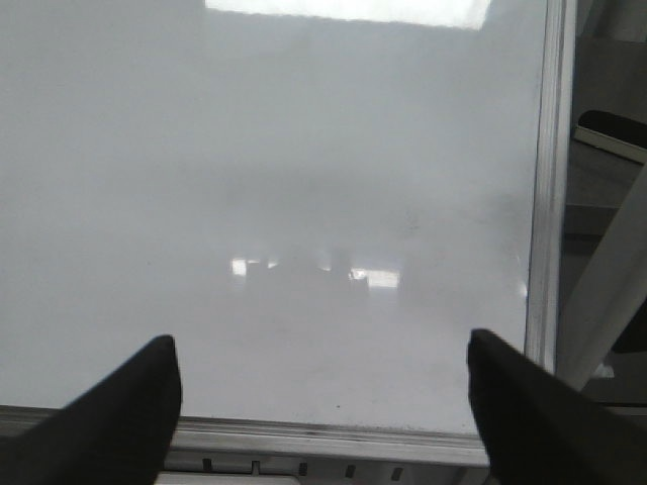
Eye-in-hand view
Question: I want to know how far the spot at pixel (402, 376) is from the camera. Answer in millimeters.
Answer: Approximately 314 mm.

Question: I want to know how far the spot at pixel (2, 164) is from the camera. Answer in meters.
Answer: It's roughly 0.300 m from the lens.

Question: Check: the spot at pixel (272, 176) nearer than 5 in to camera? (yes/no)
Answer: no

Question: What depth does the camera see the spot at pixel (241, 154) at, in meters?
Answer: Roughly 0.309 m from the viewpoint.

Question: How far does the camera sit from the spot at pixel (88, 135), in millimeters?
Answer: 303 mm, roughly.

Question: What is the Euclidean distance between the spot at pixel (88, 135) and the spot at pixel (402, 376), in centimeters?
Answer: 24.4 cm

